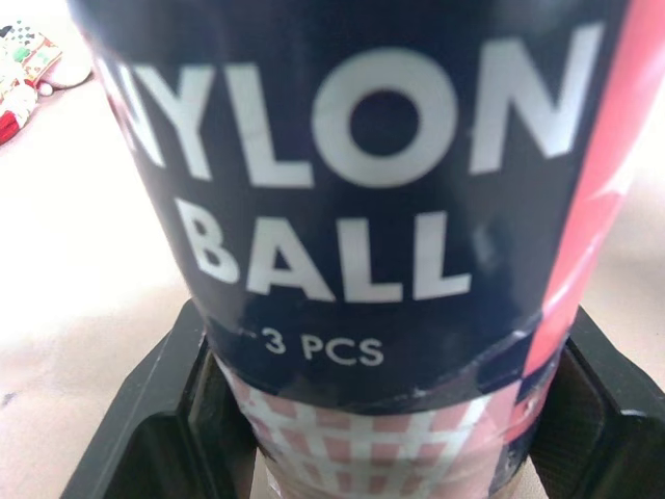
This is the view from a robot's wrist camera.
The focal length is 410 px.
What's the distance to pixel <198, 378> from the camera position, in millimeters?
Pixel <198, 378> is at a depth of 61 mm.
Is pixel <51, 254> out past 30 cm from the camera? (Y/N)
N
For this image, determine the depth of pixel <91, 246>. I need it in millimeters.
The distance between the lens and pixel <91, 246> is 160 mm.
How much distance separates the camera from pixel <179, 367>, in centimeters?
The z-distance from the camera to pixel <179, 367> is 6 cm.
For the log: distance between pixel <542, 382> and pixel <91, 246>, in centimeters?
Pixel <91, 246> lies at a distance from pixel <542, 382> of about 16 cm.
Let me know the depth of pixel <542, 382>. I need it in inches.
Along the camera's viewing axis, pixel <542, 382> is 2 in out.
